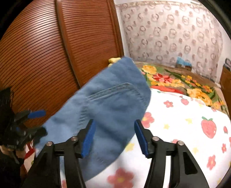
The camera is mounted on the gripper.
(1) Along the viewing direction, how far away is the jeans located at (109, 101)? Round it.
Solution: About 6 in
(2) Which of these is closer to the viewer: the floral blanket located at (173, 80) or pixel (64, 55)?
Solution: Pixel (64, 55)
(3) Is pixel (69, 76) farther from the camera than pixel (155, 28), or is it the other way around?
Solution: Pixel (155, 28)
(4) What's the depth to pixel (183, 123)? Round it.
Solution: About 7 in
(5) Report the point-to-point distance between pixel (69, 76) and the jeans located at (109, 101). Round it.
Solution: About 26 in
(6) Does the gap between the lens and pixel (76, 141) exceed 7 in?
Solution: No
